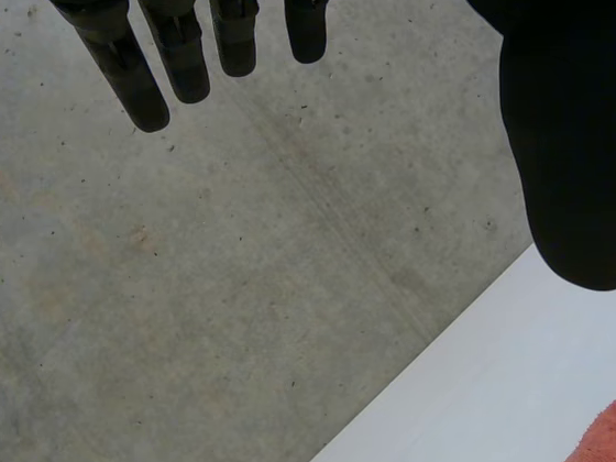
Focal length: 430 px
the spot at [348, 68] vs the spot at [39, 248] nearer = The spot at [39, 248]
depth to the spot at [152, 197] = 64 cm
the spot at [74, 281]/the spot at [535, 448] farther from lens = The spot at [74, 281]
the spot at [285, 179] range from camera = 68 cm
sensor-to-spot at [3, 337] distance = 58 cm
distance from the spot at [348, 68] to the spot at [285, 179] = 23 cm
